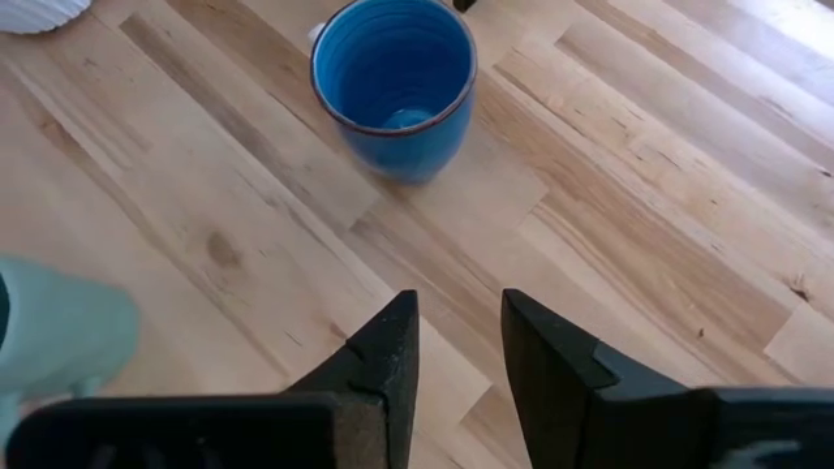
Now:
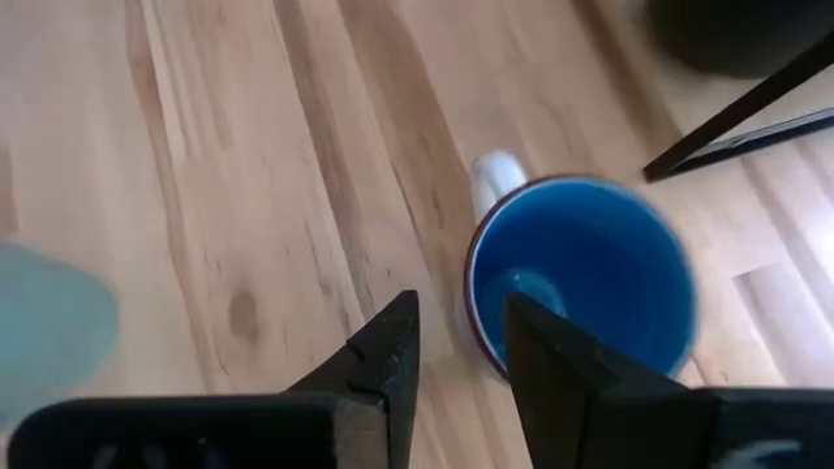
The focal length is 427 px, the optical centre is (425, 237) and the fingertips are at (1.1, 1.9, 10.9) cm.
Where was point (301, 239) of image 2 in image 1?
[234, 178]
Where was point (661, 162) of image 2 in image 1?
out of view
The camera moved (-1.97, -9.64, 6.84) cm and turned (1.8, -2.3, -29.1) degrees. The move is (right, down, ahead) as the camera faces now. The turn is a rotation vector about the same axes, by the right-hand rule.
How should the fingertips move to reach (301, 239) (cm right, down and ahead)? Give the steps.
In image 1: (234, 178)
Lens distortion: small
Corrected for the turn = (234, 178) rotated by (-1.8, 2.3, 29.1) degrees = (303, 113)
Parallax in y = 113 − 239 = -126 px
Pixels from centre = 113 − 237 = -124 px
Depth = (focal length × move down − pixels from centre × move ahead) ÷ parallax = (427 × (-9.64) − (-124) × 6.84) ÷ (-126) = (-4116.28 − (-848.16)) ÷ (-126) = -3268.12 ÷ (-126) = 25.9 cm
Right of the camera = (x − centre x) × depth ÷ focal length = (301 − 425) × 25.9 ÷ 427 = -7.5 cm
Down from the camera = (y − centre y) × depth ÷ focal length = (239 − 237) × 25.9 ÷ 427 = 0.1 cm
Offset = (right, down, depth) − fingertips = (-7.5, 0.1, 25.9) − (1.1, 1.9, 10.9) = (-8.6, -1.8, 15.0) cm
Between the fingers? no
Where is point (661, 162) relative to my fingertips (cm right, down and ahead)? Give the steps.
In image 1: out of view, so can't triangulate
Estimated depth ≈ 25.8 cm
Right of the camera ≈ 14.4 cm
Down from the camera ≈ -4.6 cm
Offset = (right, down, depth) − fingertips = (14.4, -4.6, 25.8) − (1.1, 1.9, 10.9) = (13.3, -6.5, 14.9) cm
Between the fingers? no
